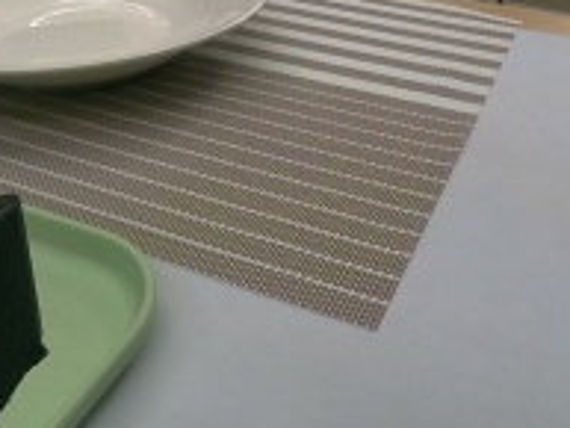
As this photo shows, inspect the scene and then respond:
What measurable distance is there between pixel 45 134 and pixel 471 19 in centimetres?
27.1

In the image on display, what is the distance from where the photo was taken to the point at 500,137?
292 mm

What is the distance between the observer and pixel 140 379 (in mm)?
183

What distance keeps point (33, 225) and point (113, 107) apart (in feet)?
0.34

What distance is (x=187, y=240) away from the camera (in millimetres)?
231

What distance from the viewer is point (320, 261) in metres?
0.22

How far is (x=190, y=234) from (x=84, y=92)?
0.13 meters

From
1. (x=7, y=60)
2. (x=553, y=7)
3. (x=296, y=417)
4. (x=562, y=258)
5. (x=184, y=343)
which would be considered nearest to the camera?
(x=296, y=417)

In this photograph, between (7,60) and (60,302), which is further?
(7,60)

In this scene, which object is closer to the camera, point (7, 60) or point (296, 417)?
point (296, 417)

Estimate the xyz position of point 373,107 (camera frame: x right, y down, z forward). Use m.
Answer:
(0.043, -0.052, 0.313)

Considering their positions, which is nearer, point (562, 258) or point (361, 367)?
point (361, 367)

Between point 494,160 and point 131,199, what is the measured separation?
15.3 centimetres

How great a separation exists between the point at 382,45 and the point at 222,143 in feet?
0.46

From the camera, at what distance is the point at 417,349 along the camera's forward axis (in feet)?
0.63

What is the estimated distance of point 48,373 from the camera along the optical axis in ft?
0.59

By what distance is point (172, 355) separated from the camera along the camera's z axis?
190 mm

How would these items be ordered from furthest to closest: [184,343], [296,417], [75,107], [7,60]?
[7,60]
[75,107]
[184,343]
[296,417]

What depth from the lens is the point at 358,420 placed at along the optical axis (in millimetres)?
171

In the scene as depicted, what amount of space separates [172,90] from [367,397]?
20.1cm

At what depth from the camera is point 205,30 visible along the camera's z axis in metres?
0.29

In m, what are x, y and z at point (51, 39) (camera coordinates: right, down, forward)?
(-0.126, -0.095, 0.353)

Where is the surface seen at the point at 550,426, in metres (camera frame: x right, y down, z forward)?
(0.072, 0.057, 0.169)
